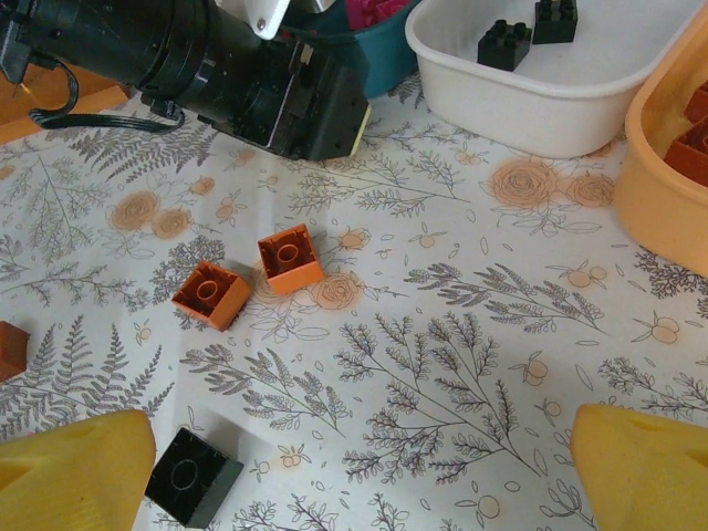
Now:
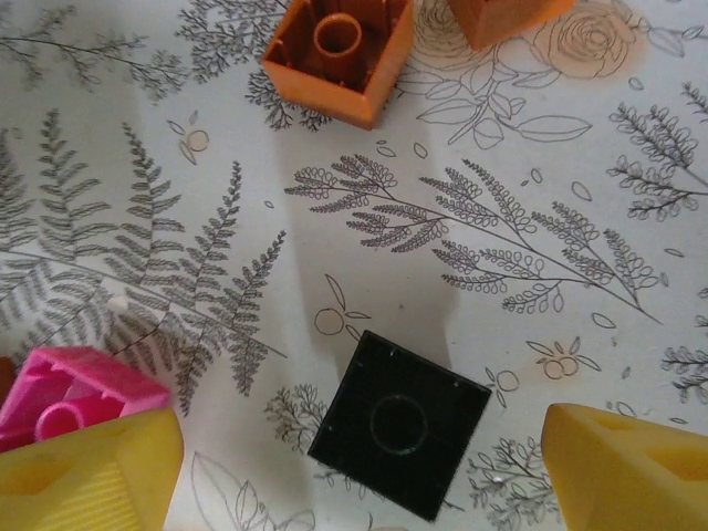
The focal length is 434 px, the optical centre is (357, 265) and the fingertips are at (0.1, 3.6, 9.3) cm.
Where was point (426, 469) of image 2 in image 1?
[190, 498]
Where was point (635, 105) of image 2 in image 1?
[352, 323]
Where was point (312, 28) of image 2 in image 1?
[197, 286]
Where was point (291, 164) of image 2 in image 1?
[186, 347]
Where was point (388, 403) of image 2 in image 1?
[182, 463]
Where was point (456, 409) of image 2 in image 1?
[211, 467]
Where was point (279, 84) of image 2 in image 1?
[183, 309]
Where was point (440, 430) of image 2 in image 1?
[201, 478]
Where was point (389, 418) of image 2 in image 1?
[181, 472]
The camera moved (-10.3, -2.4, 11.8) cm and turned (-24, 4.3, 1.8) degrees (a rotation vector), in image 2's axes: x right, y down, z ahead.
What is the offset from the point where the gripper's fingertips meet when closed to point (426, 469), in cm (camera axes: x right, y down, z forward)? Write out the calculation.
Same point in image 1: (190, 498)
Lens distortion: small
Without the rotation = (190, 498) rotated by (24, -4.3, -1.8) degrees = (178, 305)
Parallax in x = 178 − 426 = -248 px
Pixels from centre = 178 − 357 = -179 px
Depth = (focal length × move right − pixels from centre × move ahead) ÷ parallax = (434 × (-10.3) − (-179) × 11.8) ÷ (-248) = (-4470.2 − (-2112.2)) ÷ (-248) = -2358 ÷ (-248) = 9.5 cm
Right of the camera = (x − centre x) × depth ÷ focal length = (426 − 357) × 9.5 ÷ 434 = 1.5 cm
Down from the camera = (y − centre y) × depth ÷ focal length = (469 − 265) × 9.5 ÷ 434 = 4.5 cm
Offset = (right, down, depth) − fingertips = (1.5, 4.5, 9.5) − (0.1, 3.6, 9.3) = (1.4, 0.9, 0.2) cm
Between the fingers? yes
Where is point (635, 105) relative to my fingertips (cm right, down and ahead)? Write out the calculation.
Same point in image 1: (352, 323)
Lens distortion: small
Without the rotation = (352, 323) rotated by (24, -4.3, -1.8) degrees = (317, 138)
Parallax in x = 317 − 635 = -318 px
Pixels from centre = 317 − 357 = -40 px
Depth = (focal length × move right − pixels from centre × move ahead) ÷ parallax = (434 × (-10.3) − (-40) × 11.8) ÷ (-318) = (-4470.2 − (-472)) ÷ (-318) = -3998.2 ÷ (-318) = 12.6 cm
Right of the camera = (x − centre x) × depth ÷ focal length = (635 − 357) × 12.6 ÷ 434 = 8.1 cm
Down from the camera = (y − centre y) × depth ÷ focal length = (105 − 265) × 12.6 ÷ 434 = -4.6 cm
Offset = (right, down, depth) − fingertips = (8.1, -4.6, 12.6) − (0.1, 3.6, 9.3) = (8.0, -8.2, 3.3) cm
Between the fingers? no
